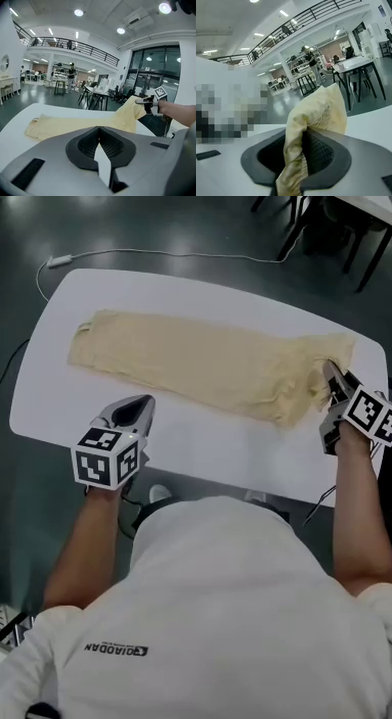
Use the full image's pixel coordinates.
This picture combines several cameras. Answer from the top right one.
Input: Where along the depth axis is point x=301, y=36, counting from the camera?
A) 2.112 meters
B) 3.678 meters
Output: B
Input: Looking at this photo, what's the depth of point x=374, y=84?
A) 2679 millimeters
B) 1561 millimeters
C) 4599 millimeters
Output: B
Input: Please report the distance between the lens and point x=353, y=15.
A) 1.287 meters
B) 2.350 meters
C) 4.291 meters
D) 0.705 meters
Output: B
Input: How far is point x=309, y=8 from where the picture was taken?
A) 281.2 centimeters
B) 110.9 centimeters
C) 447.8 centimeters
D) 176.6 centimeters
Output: A
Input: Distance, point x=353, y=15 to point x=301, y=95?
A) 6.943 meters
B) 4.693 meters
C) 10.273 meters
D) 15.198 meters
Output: B
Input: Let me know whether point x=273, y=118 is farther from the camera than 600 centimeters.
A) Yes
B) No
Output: B
